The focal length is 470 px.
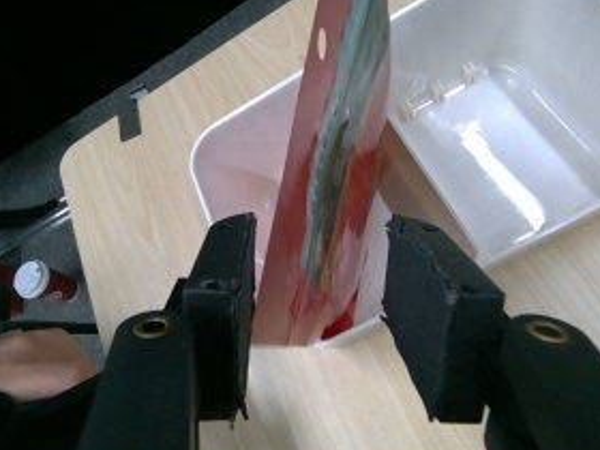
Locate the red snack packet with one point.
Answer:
(331, 161)

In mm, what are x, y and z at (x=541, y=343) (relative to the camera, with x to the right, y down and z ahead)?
(34, 17, 68)

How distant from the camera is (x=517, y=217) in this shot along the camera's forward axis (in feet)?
0.99

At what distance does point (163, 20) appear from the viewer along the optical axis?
107.9 centimetres

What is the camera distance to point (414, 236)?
0.09m

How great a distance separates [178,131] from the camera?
1.362ft

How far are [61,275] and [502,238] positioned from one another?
44.48 inches

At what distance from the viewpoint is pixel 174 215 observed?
0.39 m

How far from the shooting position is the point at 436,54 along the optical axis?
12.30 inches

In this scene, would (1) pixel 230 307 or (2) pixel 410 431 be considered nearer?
(1) pixel 230 307

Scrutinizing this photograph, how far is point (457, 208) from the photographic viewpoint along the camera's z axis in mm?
315

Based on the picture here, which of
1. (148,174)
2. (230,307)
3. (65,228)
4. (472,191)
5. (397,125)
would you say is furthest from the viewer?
(65,228)

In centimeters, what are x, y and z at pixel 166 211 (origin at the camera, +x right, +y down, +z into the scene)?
(-11.4, -1.2, 39.0)

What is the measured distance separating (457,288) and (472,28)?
28.4cm

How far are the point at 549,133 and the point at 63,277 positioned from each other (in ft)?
3.79

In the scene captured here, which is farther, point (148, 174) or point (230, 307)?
point (148, 174)

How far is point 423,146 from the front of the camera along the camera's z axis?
1.104 ft

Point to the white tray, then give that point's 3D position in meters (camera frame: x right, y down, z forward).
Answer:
[573, 88], at (0.168, -0.084, 0.292)
